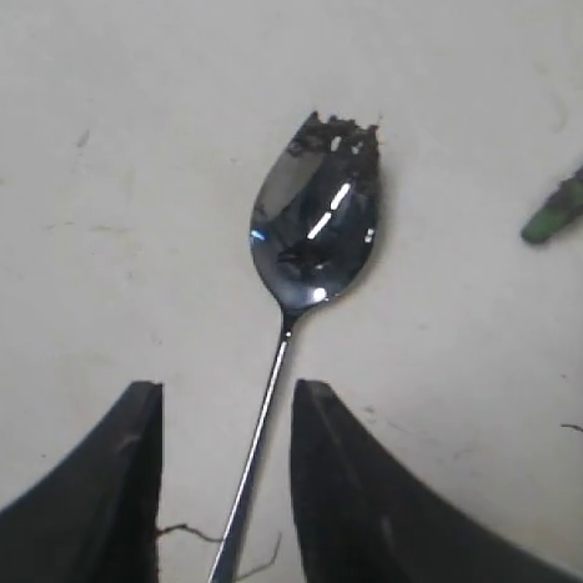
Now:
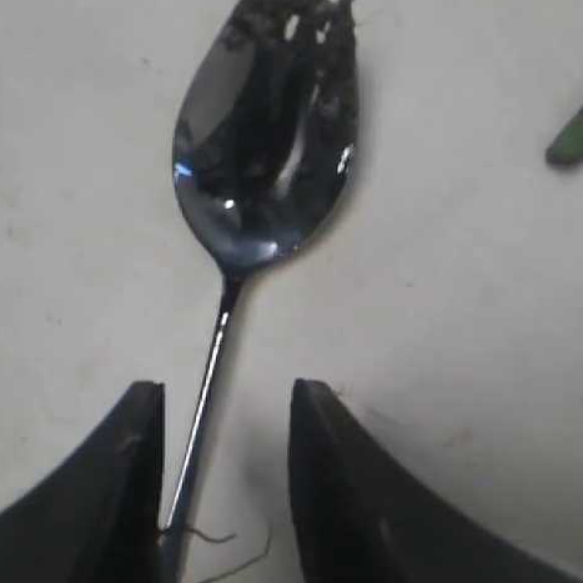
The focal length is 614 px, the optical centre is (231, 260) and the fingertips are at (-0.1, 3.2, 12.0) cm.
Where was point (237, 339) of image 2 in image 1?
[291, 364]
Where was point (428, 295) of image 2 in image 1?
[437, 335]
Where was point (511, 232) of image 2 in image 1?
[498, 291]
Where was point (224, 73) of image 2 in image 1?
[288, 172]
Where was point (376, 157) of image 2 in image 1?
[397, 234]
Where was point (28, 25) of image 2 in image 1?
[155, 133]
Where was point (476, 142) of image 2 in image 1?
[469, 225]
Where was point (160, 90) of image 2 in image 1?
[243, 181]
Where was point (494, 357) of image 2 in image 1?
[489, 387]
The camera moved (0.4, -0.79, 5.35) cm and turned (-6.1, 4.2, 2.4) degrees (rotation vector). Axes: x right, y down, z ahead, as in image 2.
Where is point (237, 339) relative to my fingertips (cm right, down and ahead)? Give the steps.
Match in image 1: (291, 364)
Lens distortion: small
Corrected for the turn = (291, 364) rotated by (6.1, -4.2, -2.4) degrees = (248, 296)
Disparity in y = 296 - 339 = -43 px
Pixels from centre = 296 - 260 = 36 px
Depth = (focal length * move down - pixels from centre * move ahead) / disparity = (614 * (-0.79) - 36 * 5.35) / (-43) = (-485.06 - 192.6) / (-43) = -677.66 / (-43) = 15.8 cm
Right of the camera = (x - centre x) * depth / focal length = (237 - 231) * 15.8 / 614 = 0.2 cm
Down from the camera = (y - centre y) * depth / focal length = (339 - 260) * 15.8 / 614 = 2.0 cm
From the fingertips = (right, down, depth) - fingertips = (0.2, 2.0, 15.8) - (-0.1, 3.2, 12.0) = (0.3, -1.2, 3.8) cm
Between the fingers? no
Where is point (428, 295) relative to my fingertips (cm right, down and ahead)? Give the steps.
Match in image 1: (437, 335)
Lens distortion: small
Corrected for the turn = (437, 335) rotated by (6.1, -4.2, -2.4) degrees = (388, 261)
Disparity in x = 388 - 428 = -40 px
Pixels from centre = 388 - 231 = 157 px
Depth = (focal length * move right - pixels from centre * move ahead) / disparity = (614 * 0.4 - 157 * 5.35) / (-40) = (245.6 - 839.95) / (-40) = -594.35 / (-40) = 14.9 cm
Right of the camera = (x - centre x) * depth / focal length = (428 - 231) * 14.9 / 614 = 4.8 cm
Down from the camera = (y - centre y) * depth / focal length = (295 - 260) * 14.9 / 614 = 0.8 cm
From the fingertips = (right, down, depth) - fingertips = (4.8, 0.8, 14.9) - (-0.1, 3.2, 12.0) = (4.9, -2.4, 2.9) cm
Between the fingers? no
